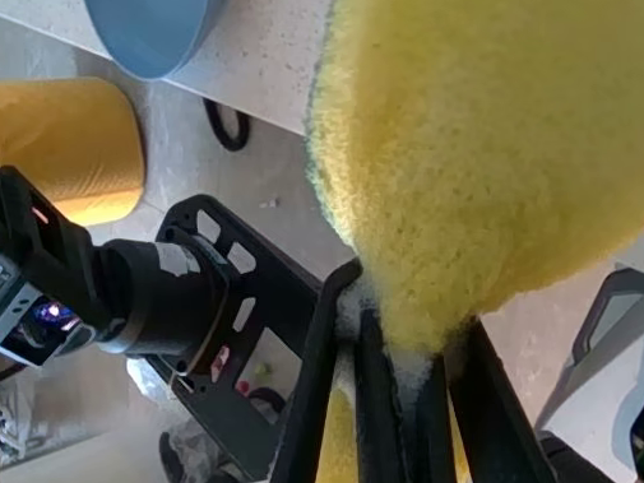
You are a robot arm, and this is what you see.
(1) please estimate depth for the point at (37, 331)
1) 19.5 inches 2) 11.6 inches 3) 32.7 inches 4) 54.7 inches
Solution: 1)
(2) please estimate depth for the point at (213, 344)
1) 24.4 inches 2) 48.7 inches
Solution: 1)
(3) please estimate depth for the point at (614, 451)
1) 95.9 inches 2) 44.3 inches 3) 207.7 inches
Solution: 2)
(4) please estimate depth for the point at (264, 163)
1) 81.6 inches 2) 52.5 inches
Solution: 1)
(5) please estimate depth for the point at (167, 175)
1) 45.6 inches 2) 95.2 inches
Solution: 2)
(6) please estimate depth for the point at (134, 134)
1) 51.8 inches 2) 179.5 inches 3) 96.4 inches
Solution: 3)
